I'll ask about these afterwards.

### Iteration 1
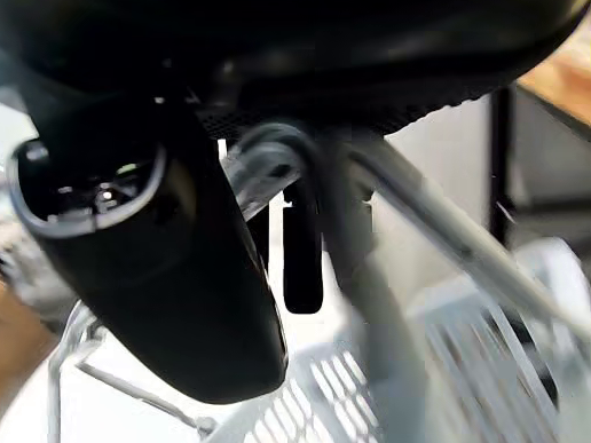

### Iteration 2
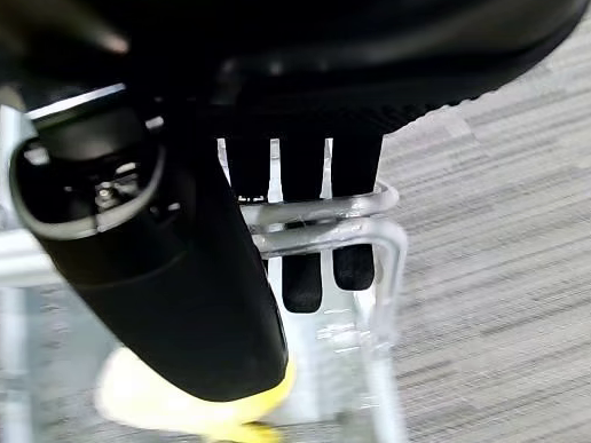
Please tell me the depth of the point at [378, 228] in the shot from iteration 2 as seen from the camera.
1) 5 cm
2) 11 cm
2)
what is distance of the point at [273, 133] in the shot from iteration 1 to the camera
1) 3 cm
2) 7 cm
2)
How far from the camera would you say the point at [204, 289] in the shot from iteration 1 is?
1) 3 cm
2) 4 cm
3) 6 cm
3)
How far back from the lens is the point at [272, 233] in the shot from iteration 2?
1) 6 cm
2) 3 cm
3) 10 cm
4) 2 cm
3)
